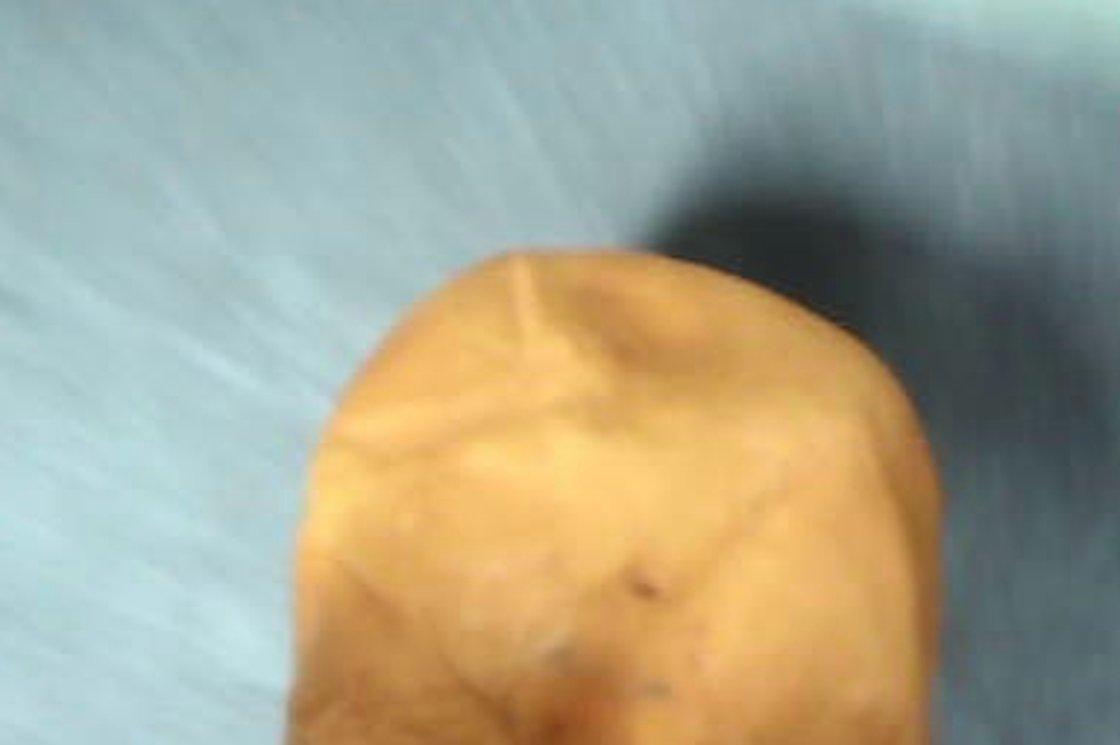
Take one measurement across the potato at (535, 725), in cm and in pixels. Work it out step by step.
Actual span ≈ 4.3 cm
Opposite edges: (287, 714), (929, 743)
Span in the image = √((929 − 287)² + (743 − 714)²) = 643 px
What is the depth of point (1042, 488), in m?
0.150
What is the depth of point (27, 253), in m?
0.178
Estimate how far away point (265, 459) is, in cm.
17.2
